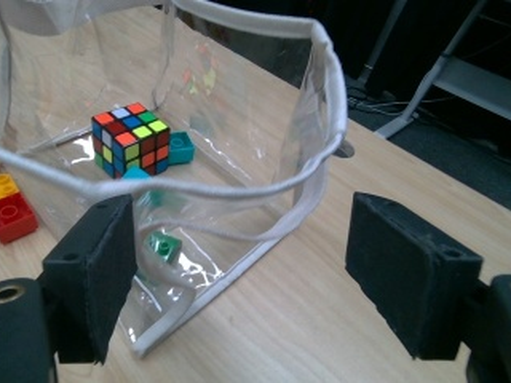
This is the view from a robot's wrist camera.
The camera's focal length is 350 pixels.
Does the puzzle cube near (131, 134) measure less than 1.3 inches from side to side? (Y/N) N
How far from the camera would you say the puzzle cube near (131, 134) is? 32.6 centimetres.
